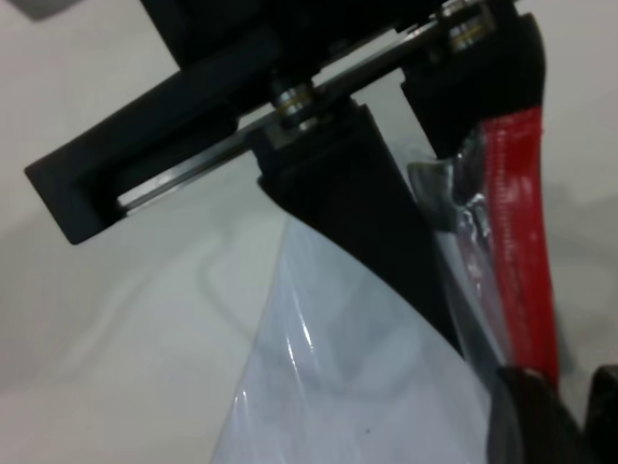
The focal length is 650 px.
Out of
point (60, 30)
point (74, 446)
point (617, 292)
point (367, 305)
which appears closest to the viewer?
point (617, 292)

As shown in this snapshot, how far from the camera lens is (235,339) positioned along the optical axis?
31.4cm

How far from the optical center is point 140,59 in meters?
0.433

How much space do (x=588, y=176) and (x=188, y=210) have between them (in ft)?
0.659

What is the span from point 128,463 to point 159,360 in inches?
1.95

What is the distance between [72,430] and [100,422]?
0.017 metres

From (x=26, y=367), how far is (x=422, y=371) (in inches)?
8.80

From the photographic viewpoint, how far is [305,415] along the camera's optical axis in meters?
0.284

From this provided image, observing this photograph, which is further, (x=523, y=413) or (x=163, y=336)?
(x=163, y=336)

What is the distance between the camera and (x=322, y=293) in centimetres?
30.4

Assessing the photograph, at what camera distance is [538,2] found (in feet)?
1.050

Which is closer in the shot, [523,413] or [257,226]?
[523,413]

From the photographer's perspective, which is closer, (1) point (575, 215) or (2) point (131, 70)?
(1) point (575, 215)

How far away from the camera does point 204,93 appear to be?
13.8 centimetres

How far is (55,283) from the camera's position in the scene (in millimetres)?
380

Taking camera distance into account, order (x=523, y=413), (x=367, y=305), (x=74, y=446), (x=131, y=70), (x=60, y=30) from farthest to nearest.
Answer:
(x=60, y=30)
(x=131, y=70)
(x=74, y=446)
(x=367, y=305)
(x=523, y=413)

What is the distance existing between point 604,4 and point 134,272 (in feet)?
0.882

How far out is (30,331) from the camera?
37.3cm

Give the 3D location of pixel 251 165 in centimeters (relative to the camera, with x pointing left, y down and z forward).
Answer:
(3.1, -3.6, 35.5)

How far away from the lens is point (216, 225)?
0.347 m

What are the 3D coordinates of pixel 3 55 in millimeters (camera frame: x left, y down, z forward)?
(235, -136, 508)

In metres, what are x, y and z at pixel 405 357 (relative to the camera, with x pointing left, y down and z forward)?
(-0.040, 0.053, 0.275)

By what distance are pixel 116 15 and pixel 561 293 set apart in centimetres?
35.8
